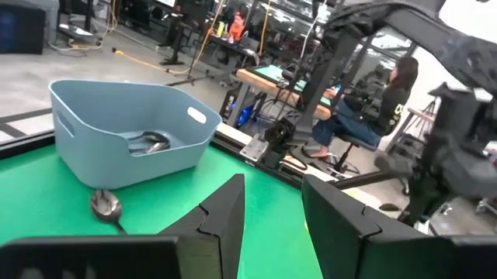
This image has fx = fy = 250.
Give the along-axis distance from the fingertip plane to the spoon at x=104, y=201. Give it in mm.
208 millimetres
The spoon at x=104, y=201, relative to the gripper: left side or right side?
left
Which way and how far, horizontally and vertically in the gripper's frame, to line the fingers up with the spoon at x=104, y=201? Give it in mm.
left by 221 millimetres and down by 147 millimetres
